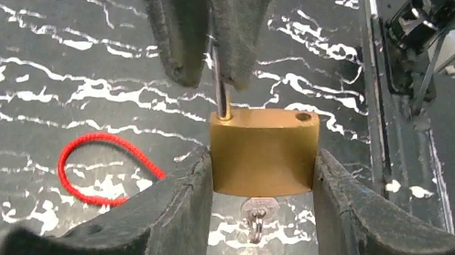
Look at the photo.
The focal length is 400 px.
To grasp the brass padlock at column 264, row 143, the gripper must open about four centimetres.
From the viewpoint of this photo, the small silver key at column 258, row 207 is fifteen centimetres away.
